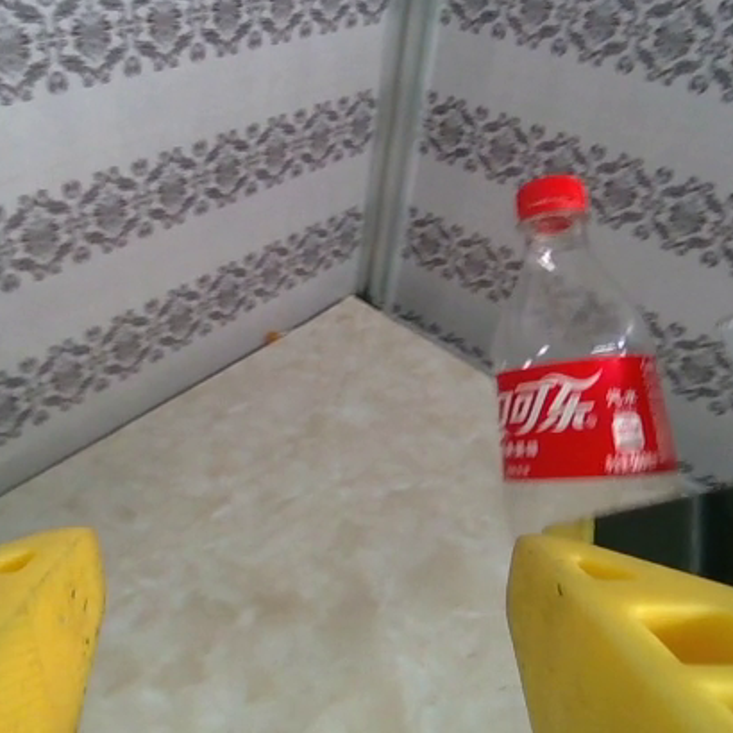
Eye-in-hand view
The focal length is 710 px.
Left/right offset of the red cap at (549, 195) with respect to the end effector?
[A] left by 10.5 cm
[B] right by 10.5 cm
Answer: [B]
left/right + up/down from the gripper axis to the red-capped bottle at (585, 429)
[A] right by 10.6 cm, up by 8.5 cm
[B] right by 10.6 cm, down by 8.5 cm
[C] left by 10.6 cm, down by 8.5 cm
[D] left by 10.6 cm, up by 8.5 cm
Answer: [B]
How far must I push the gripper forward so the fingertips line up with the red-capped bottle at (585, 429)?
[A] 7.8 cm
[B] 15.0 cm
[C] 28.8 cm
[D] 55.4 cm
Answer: [B]
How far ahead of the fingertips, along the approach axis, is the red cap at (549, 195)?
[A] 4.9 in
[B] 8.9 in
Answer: [B]
